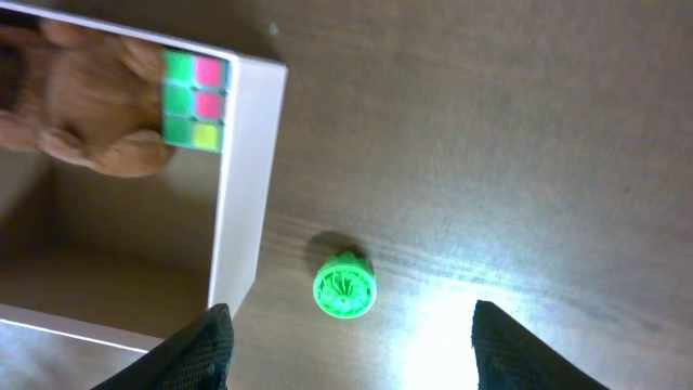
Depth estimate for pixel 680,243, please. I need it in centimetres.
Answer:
about 28.3cm
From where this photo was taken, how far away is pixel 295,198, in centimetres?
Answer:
about 29.2cm
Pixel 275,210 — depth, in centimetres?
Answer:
about 29.6cm
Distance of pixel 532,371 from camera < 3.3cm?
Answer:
no
